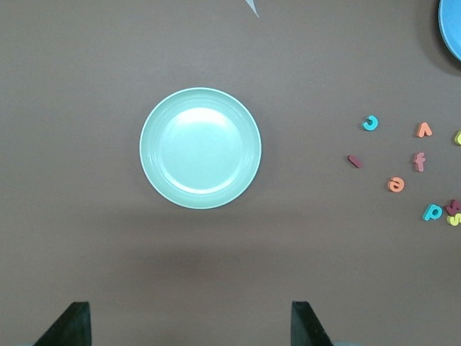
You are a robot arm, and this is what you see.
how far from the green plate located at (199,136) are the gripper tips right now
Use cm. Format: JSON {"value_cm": 42.7}
